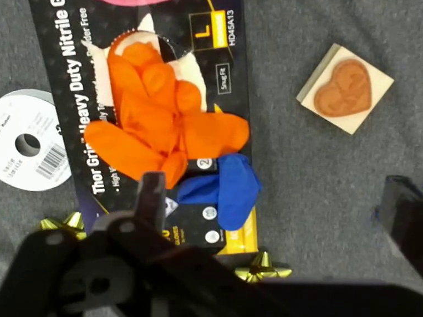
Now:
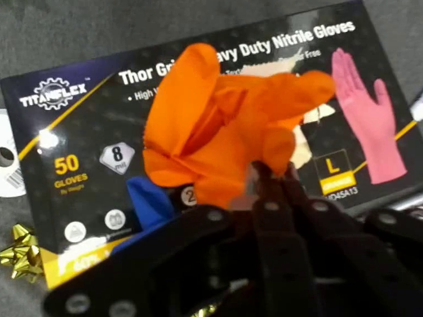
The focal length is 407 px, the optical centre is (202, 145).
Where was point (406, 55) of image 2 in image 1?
out of view
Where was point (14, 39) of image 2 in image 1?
[2, 7]
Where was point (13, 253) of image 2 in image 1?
hidden
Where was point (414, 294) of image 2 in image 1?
on the gripper
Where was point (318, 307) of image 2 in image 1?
on the gripper
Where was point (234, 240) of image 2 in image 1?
on the gripper
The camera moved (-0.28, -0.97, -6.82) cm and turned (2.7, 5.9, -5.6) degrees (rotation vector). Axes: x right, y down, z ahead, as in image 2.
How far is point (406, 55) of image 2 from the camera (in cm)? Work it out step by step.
In image 1: out of view, so can't triangulate
Depth by eye ≈ 38.2 cm
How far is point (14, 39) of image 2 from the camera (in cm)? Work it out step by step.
In image 1: (2, 7)
Lens distortion: small
Without the rotation = (2, 7) rotated by (-2.7, -5.9, 5.6) degrees = (-35, -1)
Shift in x = -35 − 14 = -49 px
Pixels from centre = -35 − 202 = -237 px
Depth = (focal length × move right − pixels from centre × move ahead) ÷ shift = (407 × (-0.28) − (-237) × (-6.82)) ÷ (-49) = (-113.96 − 1616.34) ÷ (-49) = -1730.3 ÷ (-49) = 35.3 cm
